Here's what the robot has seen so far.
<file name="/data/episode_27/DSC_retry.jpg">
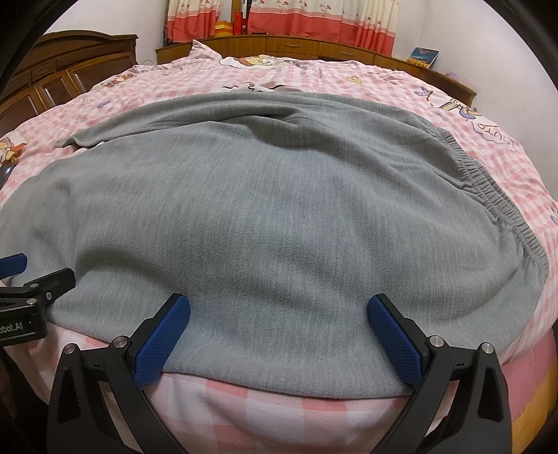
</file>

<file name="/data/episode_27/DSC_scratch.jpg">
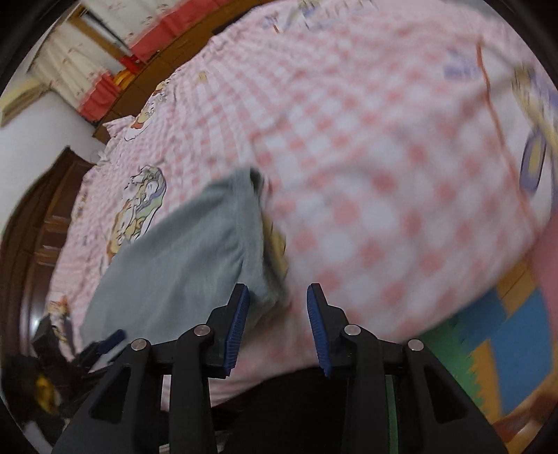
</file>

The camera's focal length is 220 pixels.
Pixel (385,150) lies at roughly 13.8 cm from the camera.
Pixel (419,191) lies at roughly 12.5 cm from the camera.
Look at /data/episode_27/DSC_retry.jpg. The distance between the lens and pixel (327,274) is 9.9 cm.
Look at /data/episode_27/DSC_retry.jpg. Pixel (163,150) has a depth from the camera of 13.1 cm.
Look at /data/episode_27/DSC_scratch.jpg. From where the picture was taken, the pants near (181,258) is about 20.1 cm away.
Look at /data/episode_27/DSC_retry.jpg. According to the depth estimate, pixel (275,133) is 15.1 cm from the camera.
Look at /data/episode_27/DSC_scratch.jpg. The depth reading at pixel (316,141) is 18.8 cm.
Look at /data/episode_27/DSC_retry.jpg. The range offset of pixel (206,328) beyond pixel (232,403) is 2.7 cm.
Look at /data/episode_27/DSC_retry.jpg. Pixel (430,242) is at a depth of 10.5 cm.
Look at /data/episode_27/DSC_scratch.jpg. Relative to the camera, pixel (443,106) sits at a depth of 11.1 cm.
